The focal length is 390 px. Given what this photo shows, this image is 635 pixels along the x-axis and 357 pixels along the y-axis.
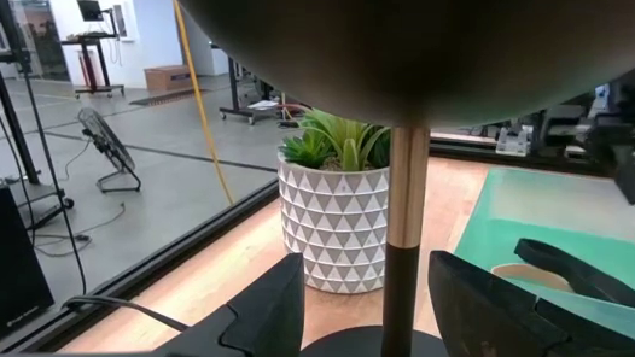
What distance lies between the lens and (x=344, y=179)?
1.112 ft

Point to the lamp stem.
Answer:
(403, 240)

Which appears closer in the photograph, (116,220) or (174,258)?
(174,258)

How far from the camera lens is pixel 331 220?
0.353 m

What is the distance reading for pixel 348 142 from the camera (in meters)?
0.339

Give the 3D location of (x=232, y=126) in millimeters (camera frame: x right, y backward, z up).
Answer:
(-898, -4195, 552)

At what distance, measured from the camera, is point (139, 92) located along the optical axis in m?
5.398

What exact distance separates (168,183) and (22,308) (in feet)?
4.326

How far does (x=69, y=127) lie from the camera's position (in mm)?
3965

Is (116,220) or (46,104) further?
(46,104)

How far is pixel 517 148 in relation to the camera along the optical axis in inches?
29.14

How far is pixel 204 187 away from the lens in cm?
269.9

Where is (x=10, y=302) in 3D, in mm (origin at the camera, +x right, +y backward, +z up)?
(-1192, -1514, -481)

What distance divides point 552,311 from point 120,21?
6092 millimetres

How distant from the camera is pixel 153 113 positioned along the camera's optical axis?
4638 millimetres

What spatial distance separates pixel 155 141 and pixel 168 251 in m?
3.449

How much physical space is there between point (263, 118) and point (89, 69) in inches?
94.47

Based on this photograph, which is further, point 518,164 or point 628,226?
point 518,164
